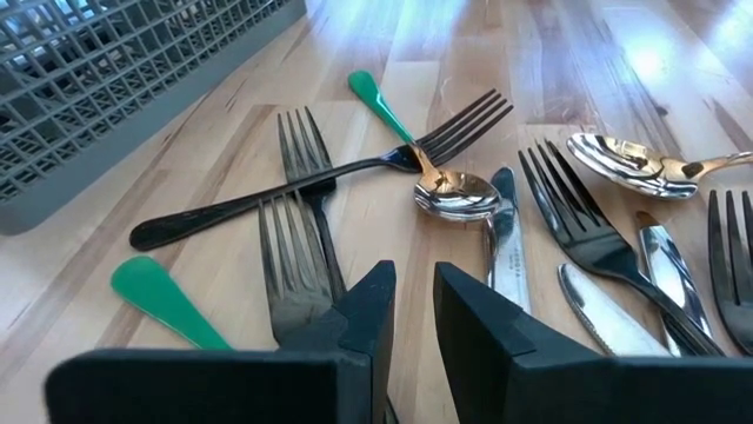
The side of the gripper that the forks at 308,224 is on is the left.
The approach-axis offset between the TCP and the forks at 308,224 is 8.3cm.
